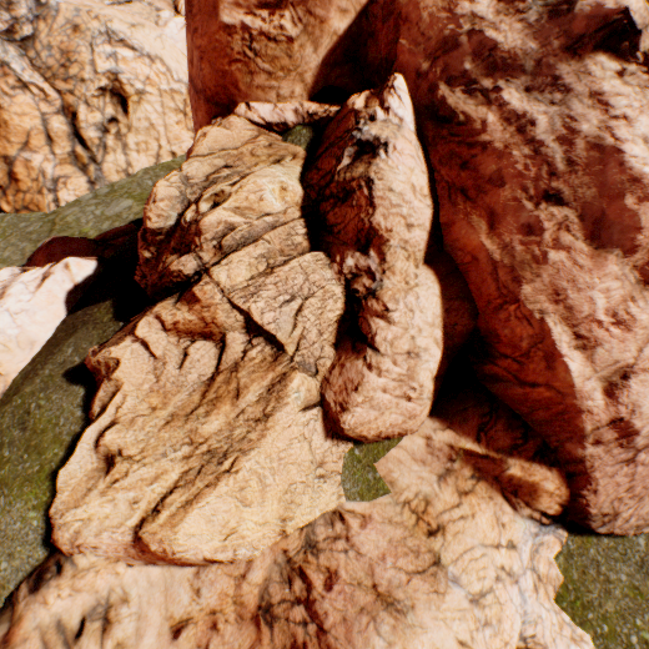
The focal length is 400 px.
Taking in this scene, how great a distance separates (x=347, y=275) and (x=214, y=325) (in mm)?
2215

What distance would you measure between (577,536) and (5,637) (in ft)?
25.4

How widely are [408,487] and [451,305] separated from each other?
2766mm

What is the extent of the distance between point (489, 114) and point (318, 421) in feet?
16.3

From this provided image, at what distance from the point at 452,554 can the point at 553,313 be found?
3.36 m

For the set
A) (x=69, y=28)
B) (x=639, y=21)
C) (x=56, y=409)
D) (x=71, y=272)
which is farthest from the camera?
(x=69, y=28)

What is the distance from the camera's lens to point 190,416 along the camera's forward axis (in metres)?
6.10

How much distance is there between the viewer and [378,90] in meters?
6.17

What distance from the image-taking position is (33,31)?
16.8 metres

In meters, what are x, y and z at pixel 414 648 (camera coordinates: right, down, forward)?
(0.95, 3.40, 4.52)

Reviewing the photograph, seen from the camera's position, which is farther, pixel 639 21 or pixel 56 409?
pixel 56 409

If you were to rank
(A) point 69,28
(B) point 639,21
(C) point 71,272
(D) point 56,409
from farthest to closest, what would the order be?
(A) point 69,28 → (C) point 71,272 → (D) point 56,409 → (B) point 639,21

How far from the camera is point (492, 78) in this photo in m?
5.39

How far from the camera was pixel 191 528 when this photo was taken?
17.9 feet

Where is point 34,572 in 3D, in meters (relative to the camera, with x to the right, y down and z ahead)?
(-4.00, 3.38, 5.75)

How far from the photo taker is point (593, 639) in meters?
5.65

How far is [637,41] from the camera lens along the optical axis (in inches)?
184

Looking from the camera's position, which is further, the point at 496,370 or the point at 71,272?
the point at 71,272

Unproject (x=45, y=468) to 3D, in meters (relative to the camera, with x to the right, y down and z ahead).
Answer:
(-4.28, 2.18, 6.28)

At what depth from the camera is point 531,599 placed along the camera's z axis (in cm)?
548

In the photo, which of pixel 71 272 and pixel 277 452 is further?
pixel 71 272

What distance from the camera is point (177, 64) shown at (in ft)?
64.7

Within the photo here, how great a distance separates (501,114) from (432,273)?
7.74ft
